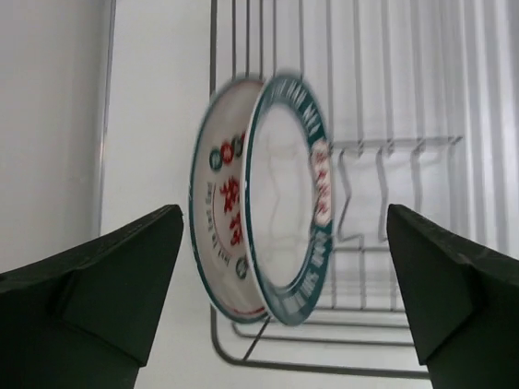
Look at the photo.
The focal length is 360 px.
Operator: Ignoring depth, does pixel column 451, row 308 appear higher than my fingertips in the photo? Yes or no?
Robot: No.
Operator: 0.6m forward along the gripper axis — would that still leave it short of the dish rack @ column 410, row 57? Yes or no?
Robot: no
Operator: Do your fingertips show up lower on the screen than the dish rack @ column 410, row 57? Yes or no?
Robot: Yes.
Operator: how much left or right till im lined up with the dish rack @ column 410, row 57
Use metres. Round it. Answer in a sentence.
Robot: Laterally, the dish rack @ column 410, row 57 lies away from the gripper tips by 0.13m right.
